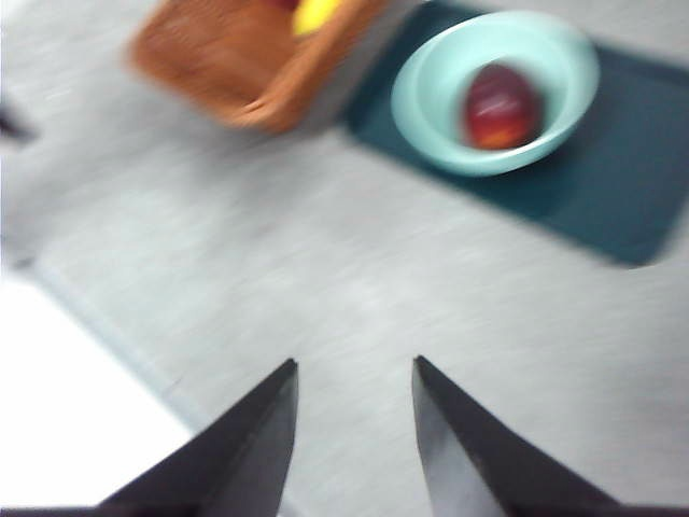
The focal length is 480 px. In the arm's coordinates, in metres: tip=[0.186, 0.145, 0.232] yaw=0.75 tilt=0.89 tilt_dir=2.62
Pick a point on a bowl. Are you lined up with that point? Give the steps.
Bowl: pixel (436, 95)
Going straight down, the gripper lands at: (465, 449)
Gap right in the picture ≈ 0.007 m (measured parallel to the ground, though from here the point appears left of the landing spot)
Gap up in the picture ≈ 0.248 m
Picture right, in the arm's axes = (cos(yaw), sin(yaw)) = (cos(0.75), sin(0.75)) = (0.732, 0.682)
Picture up, in the arm's axes = (-sin(yaw), cos(yaw)) = (-0.682, 0.732)
Move = gap right × picture right + gap up × picture up = 0.007 × (0.732, 0.682) + 0.248 × (-0.682, 0.732) = (-0.164, 0.186) m
Target = tip + move = (0.186, 0.145) + (-0.164, 0.186) = (0.022, 0.331) m
Length of the move = √((-0.164)² + 0.186²) = 0.248 m
Lined up (within 0.02 m)? 0.248 ≥ 0.02, so no
